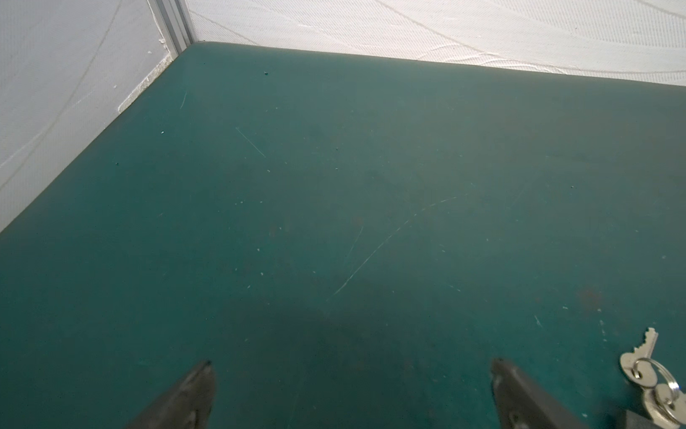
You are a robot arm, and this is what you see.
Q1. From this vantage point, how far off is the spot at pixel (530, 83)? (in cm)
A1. The spot at pixel (530, 83) sits about 33.1cm away.

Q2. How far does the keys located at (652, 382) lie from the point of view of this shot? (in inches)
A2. It's 5.7in away.

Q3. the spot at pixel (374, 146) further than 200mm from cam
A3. yes

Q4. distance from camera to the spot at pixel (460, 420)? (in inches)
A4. 5.5in or so.

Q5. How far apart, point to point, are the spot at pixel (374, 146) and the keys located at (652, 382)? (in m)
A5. 0.233m

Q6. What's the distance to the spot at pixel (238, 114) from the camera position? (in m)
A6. Estimated at 0.300m.

